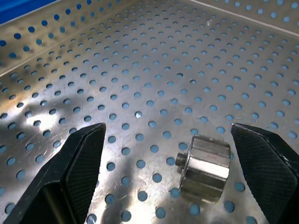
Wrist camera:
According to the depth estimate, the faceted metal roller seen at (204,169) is 9.6 centimetres from the camera.
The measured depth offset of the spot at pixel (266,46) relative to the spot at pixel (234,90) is 3.4 centimetres.
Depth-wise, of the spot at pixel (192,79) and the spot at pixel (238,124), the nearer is the spot at pixel (238,124).
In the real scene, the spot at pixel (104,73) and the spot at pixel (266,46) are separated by 17.9 centimetres, point to point.
